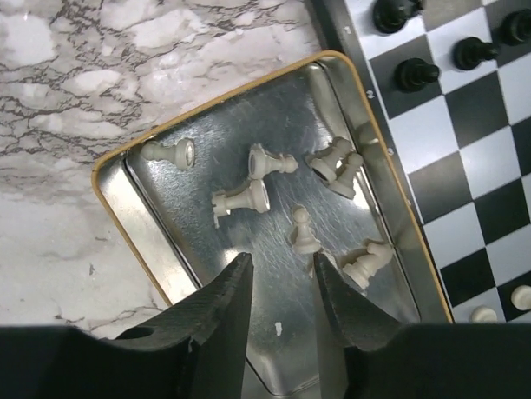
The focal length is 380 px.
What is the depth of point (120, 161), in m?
0.188
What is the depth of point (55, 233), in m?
0.197
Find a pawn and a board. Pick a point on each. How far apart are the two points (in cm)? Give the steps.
Pawn: pixel (341, 186), depth ~ 19.9 cm
Board: pixel (525, 141), depth ~ 20.8 cm
Offset in the image plane ~ 10.7 cm
Depth offset = 20.8 - 19.9 = 0.9 cm
Straight-line distance = sqrt(offset in the image plane**2 + depth offset**2) = sqrt(10.7**2 + 0.9**2) = 10.7 cm
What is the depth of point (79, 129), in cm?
18.4
